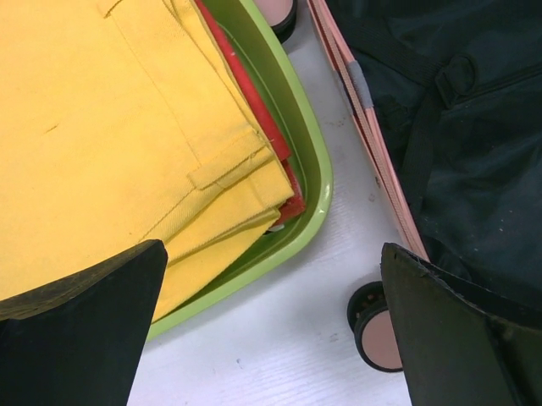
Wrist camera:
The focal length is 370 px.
- Could you estimate how far the luggage @ (537, 169) is from the camera?
(A) 42 millimeters
(B) 277 millimeters
(C) 79 millimeters
(D) 148 millimeters
- B
- Camera-to-lime-green tub @ (312, 169) range?
(A) 66 millimeters
(B) 276 millimeters
(C) 135 millimeters
(D) 565 millimeters
- B
- What's the distance from my viewpoint to the white table @ (266, 355)?
(A) 2837 millimeters
(B) 1373 millimeters
(C) 321 millimeters
(D) 664 millimeters
- C
- Could you estimate how far the point at (151, 29) is from the camera?
(A) 171 millimeters
(B) 109 millimeters
(C) 70 millimeters
(D) 269 millimeters
- D
